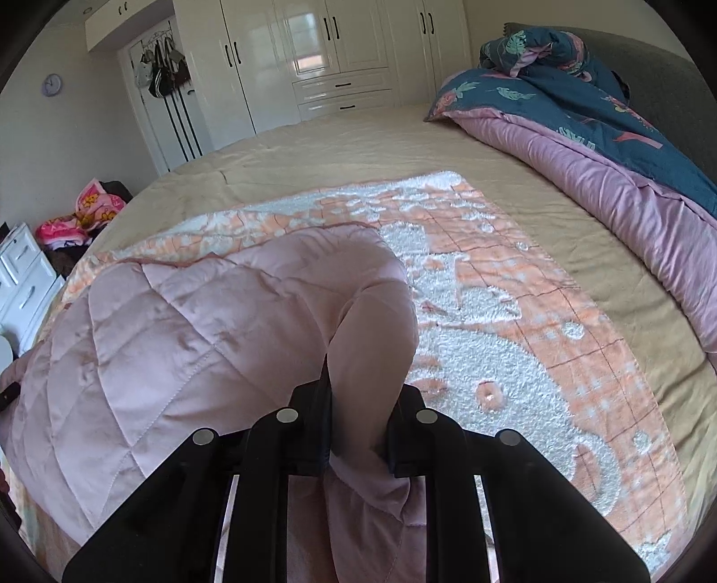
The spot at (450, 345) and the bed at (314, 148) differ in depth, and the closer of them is the spot at (450, 345).
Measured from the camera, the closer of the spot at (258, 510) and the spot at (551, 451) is the spot at (258, 510).
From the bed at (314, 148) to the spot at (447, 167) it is 43.9 cm.
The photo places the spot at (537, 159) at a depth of 42.4 cm.
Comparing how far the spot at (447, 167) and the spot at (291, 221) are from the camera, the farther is the spot at (447, 167).
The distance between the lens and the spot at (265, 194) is 53.2 cm.
